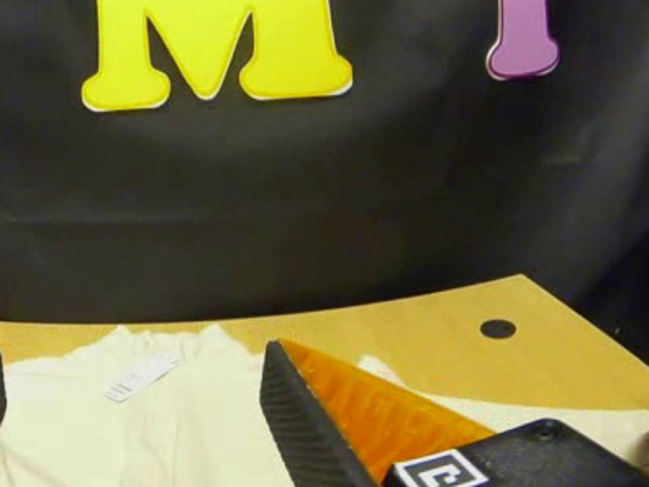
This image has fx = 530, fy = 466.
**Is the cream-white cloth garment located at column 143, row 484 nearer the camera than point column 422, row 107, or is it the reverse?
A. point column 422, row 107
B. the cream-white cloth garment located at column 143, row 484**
B

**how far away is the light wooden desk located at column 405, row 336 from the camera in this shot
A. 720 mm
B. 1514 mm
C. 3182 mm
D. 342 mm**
A

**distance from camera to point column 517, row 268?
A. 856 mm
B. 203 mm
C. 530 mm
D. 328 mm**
A

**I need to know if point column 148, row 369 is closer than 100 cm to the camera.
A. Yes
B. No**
A

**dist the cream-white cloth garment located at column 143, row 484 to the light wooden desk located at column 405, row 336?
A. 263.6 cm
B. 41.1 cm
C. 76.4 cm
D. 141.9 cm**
B

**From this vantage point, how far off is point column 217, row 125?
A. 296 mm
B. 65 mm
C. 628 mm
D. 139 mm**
C

